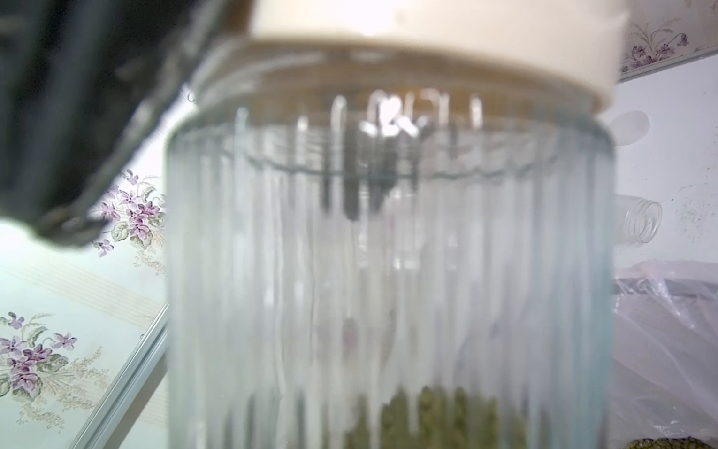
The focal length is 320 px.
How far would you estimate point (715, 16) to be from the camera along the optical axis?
47.0 centimetres

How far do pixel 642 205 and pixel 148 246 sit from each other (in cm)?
72.1

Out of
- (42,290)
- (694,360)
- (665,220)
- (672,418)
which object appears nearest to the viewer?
(694,360)

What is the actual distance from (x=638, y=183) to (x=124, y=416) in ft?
2.654

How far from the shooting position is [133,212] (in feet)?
1.635

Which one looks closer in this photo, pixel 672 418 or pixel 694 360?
pixel 694 360

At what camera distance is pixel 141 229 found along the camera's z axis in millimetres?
501

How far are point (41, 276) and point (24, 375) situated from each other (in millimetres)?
115

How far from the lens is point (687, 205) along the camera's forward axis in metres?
0.368

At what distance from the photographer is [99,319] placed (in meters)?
0.475

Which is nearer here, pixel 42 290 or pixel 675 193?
pixel 675 193

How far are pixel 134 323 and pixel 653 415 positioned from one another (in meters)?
0.600

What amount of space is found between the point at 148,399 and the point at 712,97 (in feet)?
3.010

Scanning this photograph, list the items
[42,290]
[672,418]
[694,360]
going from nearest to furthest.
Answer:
[694,360] → [672,418] → [42,290]

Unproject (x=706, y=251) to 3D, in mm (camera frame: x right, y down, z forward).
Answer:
(408, 30, 330)

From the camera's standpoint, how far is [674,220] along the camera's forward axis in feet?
1.220

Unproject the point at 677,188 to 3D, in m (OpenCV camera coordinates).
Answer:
(0.431, -0.046, 0.386)

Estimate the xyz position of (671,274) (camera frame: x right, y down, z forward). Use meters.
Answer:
(0.143, 0.022, 0.130)

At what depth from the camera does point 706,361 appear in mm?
139

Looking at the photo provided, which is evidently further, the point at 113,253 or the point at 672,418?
the point at 113,253

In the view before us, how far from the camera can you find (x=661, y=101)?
0.463 metres

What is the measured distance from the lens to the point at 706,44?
1.647 ft
